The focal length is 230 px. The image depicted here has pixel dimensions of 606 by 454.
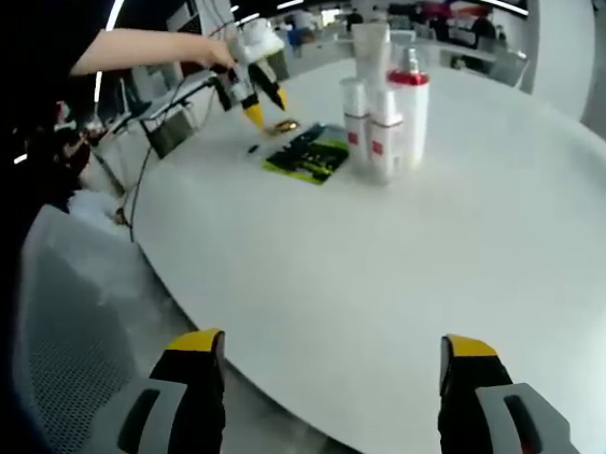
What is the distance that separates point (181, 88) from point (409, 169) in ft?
2.561

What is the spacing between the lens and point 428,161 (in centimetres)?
26.9

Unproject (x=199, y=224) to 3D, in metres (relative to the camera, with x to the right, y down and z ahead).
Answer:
(-0.143, -0.004, 0.292)

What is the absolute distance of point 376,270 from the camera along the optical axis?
19.2 centimetres

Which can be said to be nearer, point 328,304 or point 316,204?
point 328,304

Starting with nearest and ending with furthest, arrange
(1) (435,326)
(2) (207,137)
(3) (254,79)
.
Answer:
1. (1) (435,326)
2. (3) (254,79)
3. (2) (207,137)

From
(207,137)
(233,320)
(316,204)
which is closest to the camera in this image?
(233,320)

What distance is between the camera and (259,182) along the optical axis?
31.8 centimetres

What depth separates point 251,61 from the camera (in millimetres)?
303

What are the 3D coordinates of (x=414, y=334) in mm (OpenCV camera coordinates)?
(85, 84, 147)

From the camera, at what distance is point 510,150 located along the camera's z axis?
254mm

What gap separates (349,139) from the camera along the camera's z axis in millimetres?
254

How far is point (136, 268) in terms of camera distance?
29.1cm

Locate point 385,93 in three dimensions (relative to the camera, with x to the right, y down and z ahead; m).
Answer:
(0.077, -0.132, 0.183)

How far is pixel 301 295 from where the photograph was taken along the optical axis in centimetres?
19.4

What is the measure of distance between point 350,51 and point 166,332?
292.6 cm

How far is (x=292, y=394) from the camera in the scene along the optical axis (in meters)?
0.140

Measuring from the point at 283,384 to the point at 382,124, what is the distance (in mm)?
251

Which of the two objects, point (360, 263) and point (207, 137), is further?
point (207, 137)

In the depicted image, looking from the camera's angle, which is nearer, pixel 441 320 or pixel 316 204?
pixel 441 320

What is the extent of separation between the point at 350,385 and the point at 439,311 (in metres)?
0.093

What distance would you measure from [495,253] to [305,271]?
193mm

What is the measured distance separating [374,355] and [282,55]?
3.401 m
